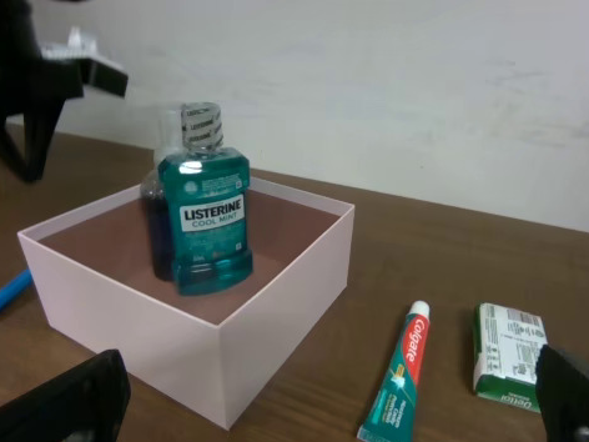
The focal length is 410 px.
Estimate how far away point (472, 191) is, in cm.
59.4
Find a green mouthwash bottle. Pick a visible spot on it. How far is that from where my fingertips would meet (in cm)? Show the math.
Where the fingertips would meet: pixel (321, 372), depth ≈ 9.5 cm
Green mouthwash bottle: pixel (205, 176), depth ≈ 33.4 cm
Forward = object depth - fingertip depth = 33.4 - 9.5 = 23.9 cm
Right of the fingertips ≈ -9.6 cm
Down from the fingertips ≈ -7.3 cm
Total distance = sqrt(forward^2 + right^2 + down^2) = sqrt(23.9^2 + (-9.6)^2 + (-7.3)^2) = 26.8 cm
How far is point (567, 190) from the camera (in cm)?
54.9
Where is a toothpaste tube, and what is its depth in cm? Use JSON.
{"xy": [384, 431], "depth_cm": 26.3}
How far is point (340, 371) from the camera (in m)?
0.319
